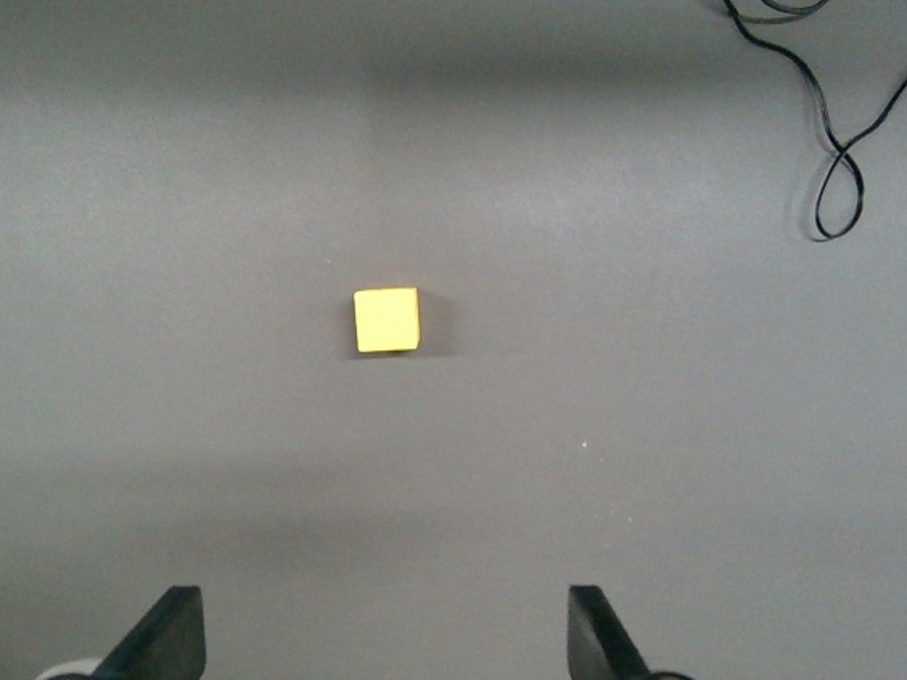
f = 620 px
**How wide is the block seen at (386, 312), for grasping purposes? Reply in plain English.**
I'd estimate 5.1 cm.

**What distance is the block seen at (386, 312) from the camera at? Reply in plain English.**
Somewhere near 50.7 cm.

